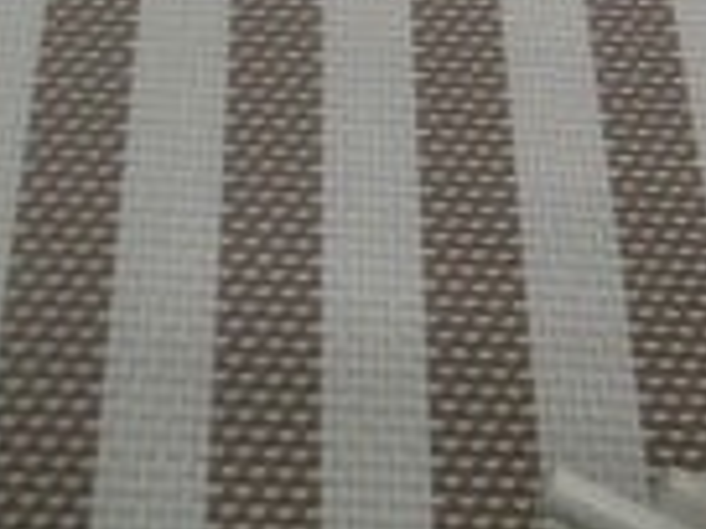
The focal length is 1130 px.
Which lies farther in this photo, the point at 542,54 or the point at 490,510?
the point at 542,54

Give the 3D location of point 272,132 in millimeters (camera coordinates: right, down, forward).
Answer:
(-10, -16, 132)

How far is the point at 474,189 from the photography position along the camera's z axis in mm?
132

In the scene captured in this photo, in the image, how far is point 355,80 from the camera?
0.137 meters

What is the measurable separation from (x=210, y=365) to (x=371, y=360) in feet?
0.056

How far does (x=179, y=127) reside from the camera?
0.427ft

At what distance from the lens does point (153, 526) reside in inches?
4.37

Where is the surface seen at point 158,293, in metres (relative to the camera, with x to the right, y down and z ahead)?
(-0.021, 0.003, 0.121)

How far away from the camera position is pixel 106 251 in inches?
4.81

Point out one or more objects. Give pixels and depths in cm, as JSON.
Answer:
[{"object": "placemat", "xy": [391, 59], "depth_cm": 13.8}]

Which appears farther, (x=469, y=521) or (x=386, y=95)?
(x=386, y=95)

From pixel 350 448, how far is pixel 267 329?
1.5cm

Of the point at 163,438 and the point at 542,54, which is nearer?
the point at 163,438

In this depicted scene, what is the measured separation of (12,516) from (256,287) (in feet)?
0.114

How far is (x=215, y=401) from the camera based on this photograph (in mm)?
117

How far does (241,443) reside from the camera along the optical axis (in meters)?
0.116

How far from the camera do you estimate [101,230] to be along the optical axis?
0.123 meters
